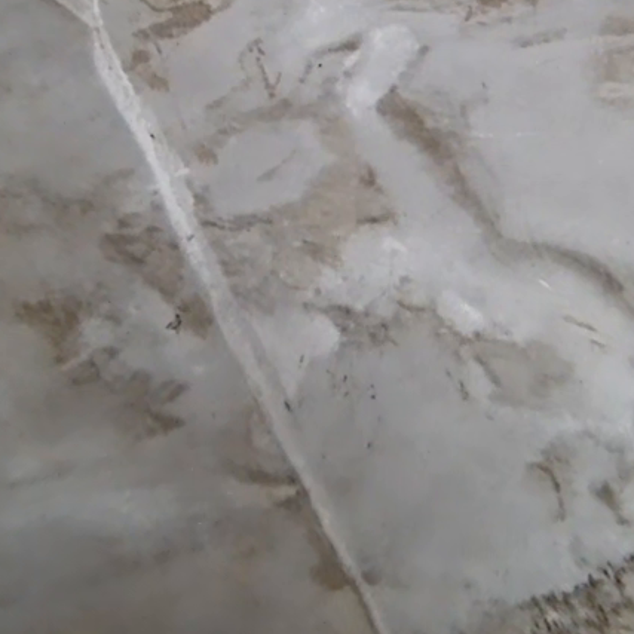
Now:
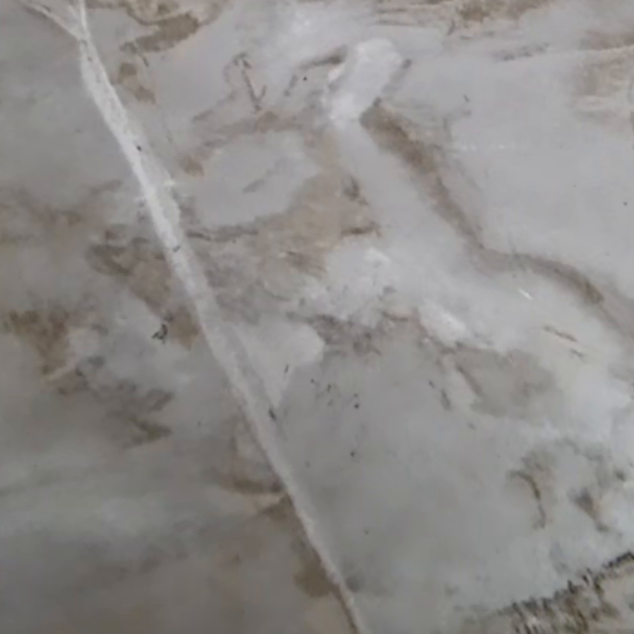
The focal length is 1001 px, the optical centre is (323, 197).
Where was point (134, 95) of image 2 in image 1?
[147, 83]
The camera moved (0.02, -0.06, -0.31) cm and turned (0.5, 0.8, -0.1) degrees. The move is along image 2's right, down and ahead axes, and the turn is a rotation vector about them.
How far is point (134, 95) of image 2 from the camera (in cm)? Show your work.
Same point in image 1: (147, 83)
Lens distortion: small, but non-square pixels can throw off triangulation
Depth: about 22.2 cm
